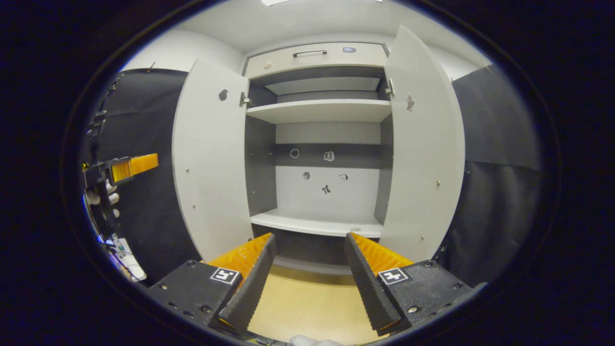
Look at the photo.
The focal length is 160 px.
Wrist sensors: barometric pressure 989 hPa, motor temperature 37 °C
[request] The spot seen at (317, 144) is how far from point (337, 151)? A rough figure will do.
[reply] 105 mm
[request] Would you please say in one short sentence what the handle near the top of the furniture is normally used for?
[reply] It is normally used for pulling a drawer open.
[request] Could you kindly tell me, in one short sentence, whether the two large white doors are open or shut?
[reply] Both of the large white doors are open.
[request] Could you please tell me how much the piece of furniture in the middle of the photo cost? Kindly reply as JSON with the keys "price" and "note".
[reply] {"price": null, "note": "The photo doesn't show what the furniture cost, so I can't tell."}
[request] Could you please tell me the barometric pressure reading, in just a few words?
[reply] It is 989 hPa.
